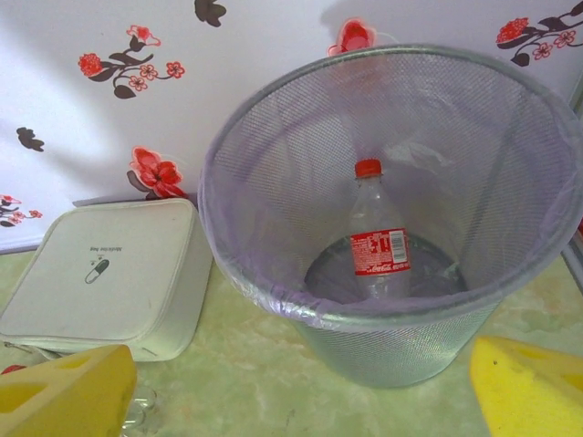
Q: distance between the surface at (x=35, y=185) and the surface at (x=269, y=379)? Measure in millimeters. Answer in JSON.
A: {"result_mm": 479}
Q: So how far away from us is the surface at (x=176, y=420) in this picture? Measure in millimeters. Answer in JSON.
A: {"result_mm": 439}
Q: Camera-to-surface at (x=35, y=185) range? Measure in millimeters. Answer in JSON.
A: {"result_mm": 570}
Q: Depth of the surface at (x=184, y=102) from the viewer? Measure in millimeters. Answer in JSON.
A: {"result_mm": 454}
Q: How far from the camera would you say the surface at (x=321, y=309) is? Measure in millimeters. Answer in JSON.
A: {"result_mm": 190}
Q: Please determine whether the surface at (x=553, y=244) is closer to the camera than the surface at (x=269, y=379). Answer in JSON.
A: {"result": true}
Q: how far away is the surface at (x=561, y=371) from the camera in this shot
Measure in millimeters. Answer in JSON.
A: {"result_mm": 69}
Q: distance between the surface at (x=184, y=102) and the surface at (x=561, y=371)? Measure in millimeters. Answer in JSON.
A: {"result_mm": 465}
